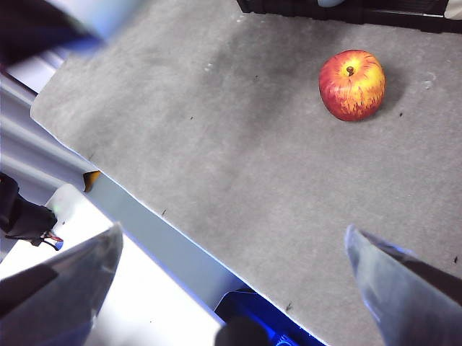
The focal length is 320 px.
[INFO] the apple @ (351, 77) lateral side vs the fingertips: right
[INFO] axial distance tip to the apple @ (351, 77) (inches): 9.7
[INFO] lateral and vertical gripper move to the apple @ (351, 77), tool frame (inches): 4.9 right and 1.6 up
